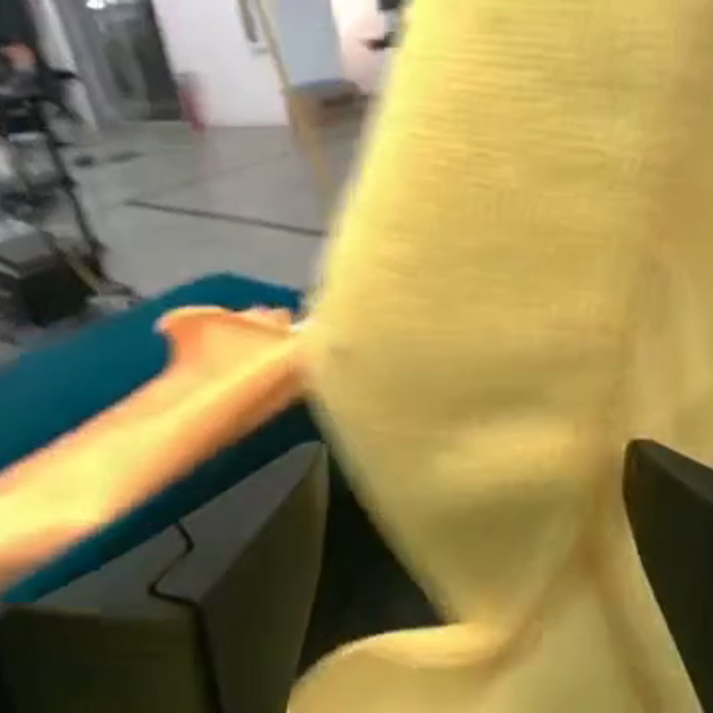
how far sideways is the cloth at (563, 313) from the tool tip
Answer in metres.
0.016 metres to the right
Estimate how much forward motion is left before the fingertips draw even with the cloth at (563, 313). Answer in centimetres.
1.6 centimetres
